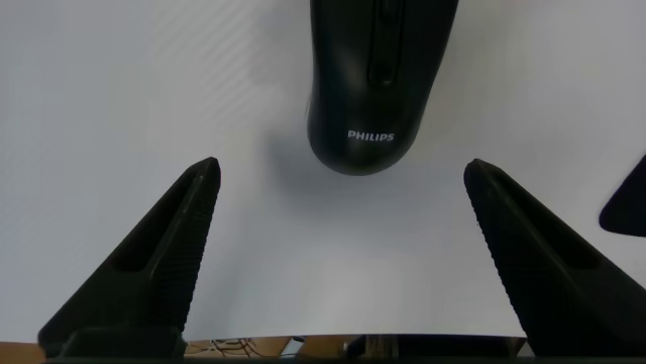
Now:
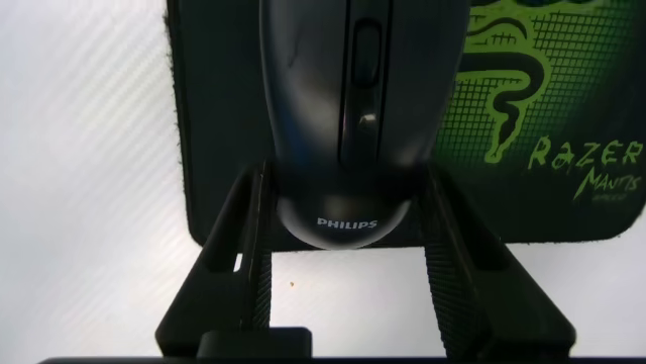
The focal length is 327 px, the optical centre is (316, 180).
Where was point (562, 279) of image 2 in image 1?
out of view
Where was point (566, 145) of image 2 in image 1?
out of view
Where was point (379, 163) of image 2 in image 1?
moved
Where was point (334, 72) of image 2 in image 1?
moved
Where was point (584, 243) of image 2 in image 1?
out of view
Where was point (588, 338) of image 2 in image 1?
out of view
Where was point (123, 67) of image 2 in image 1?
out of view
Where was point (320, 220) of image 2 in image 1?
on the gripper
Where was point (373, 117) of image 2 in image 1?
moved
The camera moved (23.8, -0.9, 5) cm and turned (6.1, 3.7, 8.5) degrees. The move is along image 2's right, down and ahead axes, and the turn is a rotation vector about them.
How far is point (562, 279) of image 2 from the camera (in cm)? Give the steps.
Match in image 1: out of view, so can't triangulate
Depth by eye ≈ 22.7 cm
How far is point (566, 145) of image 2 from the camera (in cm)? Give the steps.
Match in image 1: out of view, so can't triangulate
Depth by eye ≈ 17.9 cm
